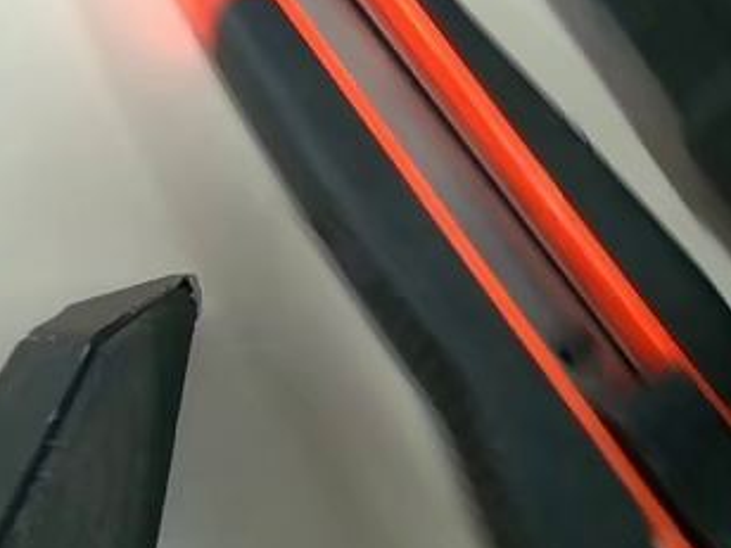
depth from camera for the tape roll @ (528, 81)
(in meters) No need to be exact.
The camera can't see the tape roll from here.
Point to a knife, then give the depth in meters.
(480, 380), 0.10 m
